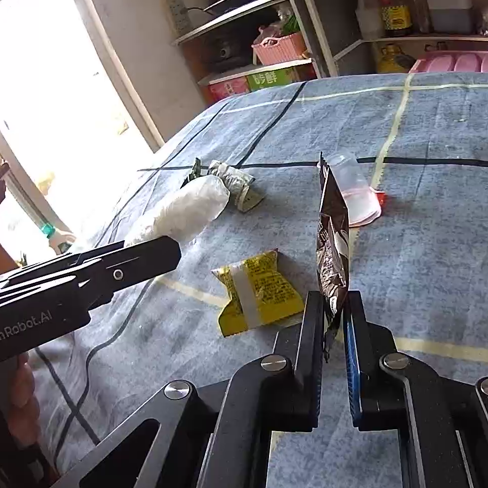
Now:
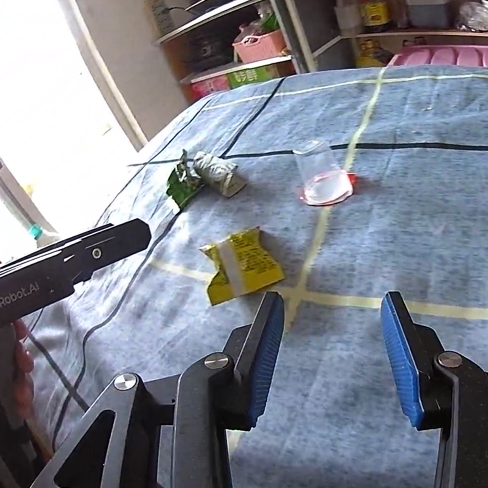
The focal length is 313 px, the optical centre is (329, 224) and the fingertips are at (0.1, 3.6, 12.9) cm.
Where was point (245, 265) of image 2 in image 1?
[262, 295]
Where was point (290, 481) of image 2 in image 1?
out of view
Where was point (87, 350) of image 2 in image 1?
[90, 371]
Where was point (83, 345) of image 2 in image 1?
[86, 364]
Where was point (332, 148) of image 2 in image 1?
[358, 161]
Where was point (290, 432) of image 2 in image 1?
[306, 482]
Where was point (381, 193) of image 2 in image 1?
[413, 216]
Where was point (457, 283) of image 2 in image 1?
out of view
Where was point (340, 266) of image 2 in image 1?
[368, 300]
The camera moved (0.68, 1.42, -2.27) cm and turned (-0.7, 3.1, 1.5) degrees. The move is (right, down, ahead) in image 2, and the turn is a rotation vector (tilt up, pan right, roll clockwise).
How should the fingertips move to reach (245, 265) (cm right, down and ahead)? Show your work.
In image 1: (262, 295)
Lens distortion: small
With the camera's turn undone = (262, 295) rotated by (0.7, -3.1, -1.5) degrees = (246, 294)
Shift in y = 294 - 265 = 29 px
Pixels from centre = 294 - 224 = 70 px
Depth = (focal length * move down - pixels from centre * move ahead) / shift = (313 * 1.42 - 70 * (-2.27)) / 29 = (444.46 - (-158.9)) / 29 = 603.36 / 29 = 20.8 cm
Right of the camera ≈ -5.8 cm
Down from the camera ≈ 2.8 cm
Offset = (right, down, depth) - fingertips = (-5.8, 2.8, 20.8) - (0.1, 3.6, 12.9) = (-5.9, -0.8, 7.9) cm
Between the fingers? no
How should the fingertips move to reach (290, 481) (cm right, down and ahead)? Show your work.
In image 1: out of view, so can't triangulate
Depth by eye ≈ 11.2 cm
Right of the camera ≈ -1.9 cm
Down from the camera ≈ 12.4 cm
Offset = (right, down, depth) - fingertips = (-1.9, 12.4, 11.2) - (0.1, 3.6, 12.9) = (-2.0, 8.8, -1.7) cm
Between the fingers? no
